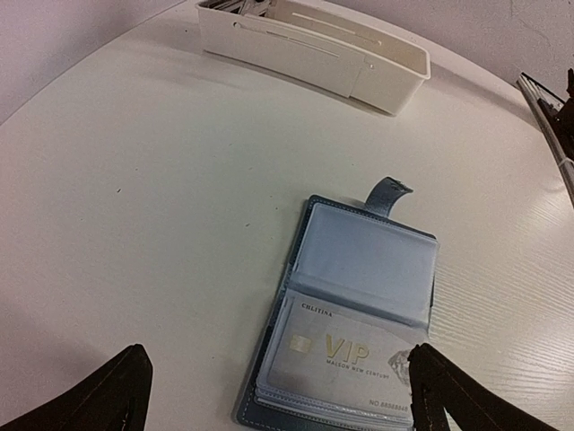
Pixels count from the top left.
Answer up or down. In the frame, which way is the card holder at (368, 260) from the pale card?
Up
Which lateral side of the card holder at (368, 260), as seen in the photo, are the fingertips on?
Left
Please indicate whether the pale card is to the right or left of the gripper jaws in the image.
Right
